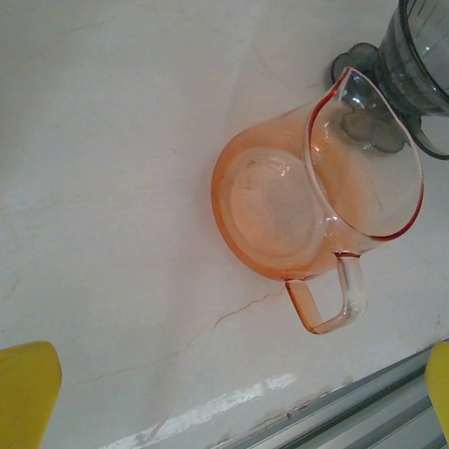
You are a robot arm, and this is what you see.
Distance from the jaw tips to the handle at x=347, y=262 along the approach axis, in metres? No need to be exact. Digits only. 0.08
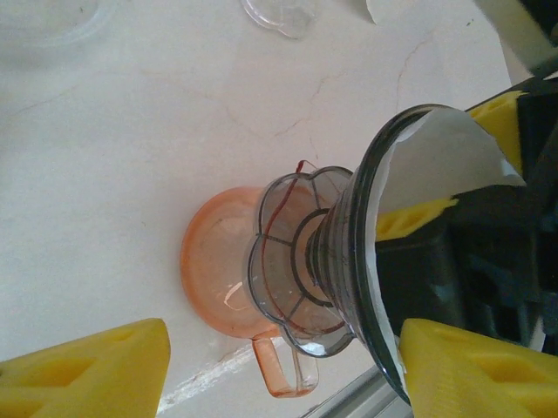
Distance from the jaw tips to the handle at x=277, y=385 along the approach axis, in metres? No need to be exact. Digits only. 0.07
